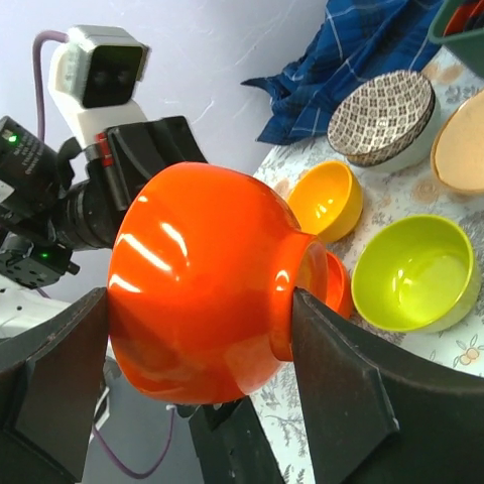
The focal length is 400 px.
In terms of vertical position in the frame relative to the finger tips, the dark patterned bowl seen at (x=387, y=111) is further up.
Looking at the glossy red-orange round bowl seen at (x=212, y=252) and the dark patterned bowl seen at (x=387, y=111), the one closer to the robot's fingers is the glossy red-orange round bowl.
